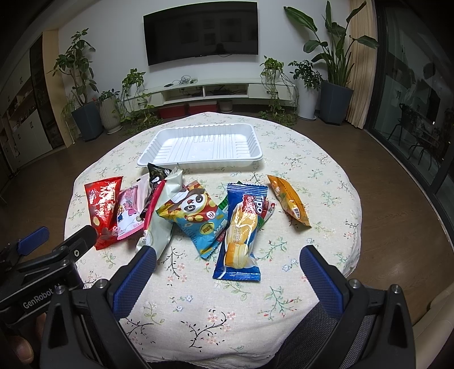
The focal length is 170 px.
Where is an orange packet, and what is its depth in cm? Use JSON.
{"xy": [292, 205], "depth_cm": 25.1}
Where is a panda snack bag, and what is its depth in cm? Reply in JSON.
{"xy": [191, 208], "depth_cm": 22.3}
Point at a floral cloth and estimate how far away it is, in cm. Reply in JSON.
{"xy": [186, 315], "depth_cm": 16.7}
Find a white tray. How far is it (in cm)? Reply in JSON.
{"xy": [208, 145], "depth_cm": 44.0}
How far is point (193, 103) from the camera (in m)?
1.855
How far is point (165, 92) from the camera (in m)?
1.686
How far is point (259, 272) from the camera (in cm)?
20.0
